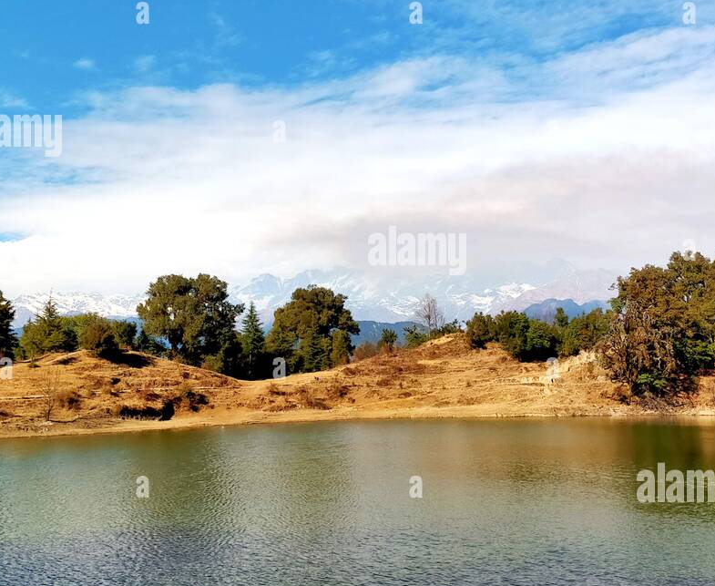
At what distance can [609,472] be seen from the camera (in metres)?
46.4

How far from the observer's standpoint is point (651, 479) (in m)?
43.7

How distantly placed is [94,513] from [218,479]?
10.3 m

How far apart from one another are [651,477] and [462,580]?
22.5 m

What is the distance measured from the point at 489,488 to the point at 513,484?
1.66 metres

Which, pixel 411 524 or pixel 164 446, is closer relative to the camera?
pixel 411 524

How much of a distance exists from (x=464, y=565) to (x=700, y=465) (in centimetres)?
2672

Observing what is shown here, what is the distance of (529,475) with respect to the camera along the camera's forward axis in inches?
1843

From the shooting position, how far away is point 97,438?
72.7 metres

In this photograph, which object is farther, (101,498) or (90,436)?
(90,436)

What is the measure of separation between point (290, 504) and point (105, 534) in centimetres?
980

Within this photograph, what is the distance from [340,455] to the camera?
5871 cm

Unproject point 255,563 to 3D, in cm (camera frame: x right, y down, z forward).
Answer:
(-406, 1093, 3045)

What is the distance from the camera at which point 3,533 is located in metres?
36.6

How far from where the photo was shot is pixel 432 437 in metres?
67.1

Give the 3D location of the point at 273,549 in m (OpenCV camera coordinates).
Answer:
(-3.56, 11.07, 32.53)

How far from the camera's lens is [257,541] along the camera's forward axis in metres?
33.9

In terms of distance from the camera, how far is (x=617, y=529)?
108ft

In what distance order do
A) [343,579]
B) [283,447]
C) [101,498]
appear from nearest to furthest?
[343,579] → [101,498] → [283,447]

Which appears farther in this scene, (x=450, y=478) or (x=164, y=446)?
(x=164, y=446)

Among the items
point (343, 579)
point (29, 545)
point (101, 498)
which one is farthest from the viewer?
point (101, 498)

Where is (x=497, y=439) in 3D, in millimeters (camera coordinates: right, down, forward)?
(12215, 12783, 63881)

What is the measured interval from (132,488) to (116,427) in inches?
1374
